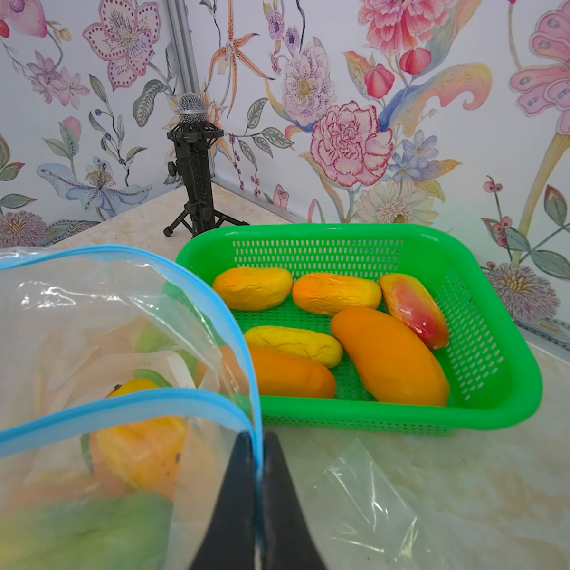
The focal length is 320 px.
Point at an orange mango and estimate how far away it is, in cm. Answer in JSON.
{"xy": [408, 299], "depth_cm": 40.0}
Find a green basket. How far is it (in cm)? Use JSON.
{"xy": [488, 361], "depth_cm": 31.4}
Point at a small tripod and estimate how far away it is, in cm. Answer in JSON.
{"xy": [193, 137], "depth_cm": 51.0}
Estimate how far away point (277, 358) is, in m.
0.34
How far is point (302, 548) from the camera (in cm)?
5.8
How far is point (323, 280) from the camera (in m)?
0.44
